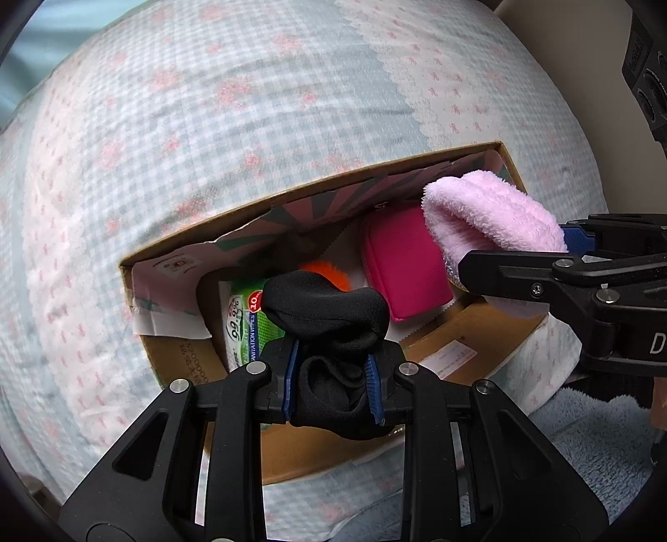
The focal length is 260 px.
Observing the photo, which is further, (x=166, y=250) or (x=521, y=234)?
(x=166, y=250)

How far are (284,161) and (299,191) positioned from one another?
11.5cm

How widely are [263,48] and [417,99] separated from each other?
21.5 centimetres

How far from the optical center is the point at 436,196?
0.351 ft

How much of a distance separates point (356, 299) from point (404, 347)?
0.587ft

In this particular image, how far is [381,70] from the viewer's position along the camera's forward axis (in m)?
0.273

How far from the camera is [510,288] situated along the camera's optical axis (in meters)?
0.078

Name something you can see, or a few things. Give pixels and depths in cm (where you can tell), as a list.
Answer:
- pink sock [492, 221]: 8.7 cm
- pale fluffy rug [600, 438]
- black sock [325, 309]: 9.0 cm
- open cardboard box [175, 254]: 14.2 cm
- magenta pouch [402, 271]: 20.6 cm
- green wipes pack [246, 325]: 17.1 cm

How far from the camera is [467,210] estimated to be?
0.095m

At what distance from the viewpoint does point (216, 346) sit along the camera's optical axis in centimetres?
20.6

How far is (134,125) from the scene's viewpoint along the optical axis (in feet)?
0.692

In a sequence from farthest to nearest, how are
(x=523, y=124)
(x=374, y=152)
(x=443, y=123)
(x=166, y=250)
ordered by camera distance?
(x=523, y=124), (x=443, y=123), (x=374, y=152), (x=166, y=250)

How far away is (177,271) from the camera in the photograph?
0.550 ft

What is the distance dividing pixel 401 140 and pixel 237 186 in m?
0.188

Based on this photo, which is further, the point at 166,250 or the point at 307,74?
the point at 307,74

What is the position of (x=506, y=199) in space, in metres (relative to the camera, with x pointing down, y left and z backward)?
(-0.026, -0.078, -0.095)

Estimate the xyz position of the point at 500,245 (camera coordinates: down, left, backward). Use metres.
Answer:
(-0.004, -0.066, -0.087)

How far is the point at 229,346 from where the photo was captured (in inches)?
7.39
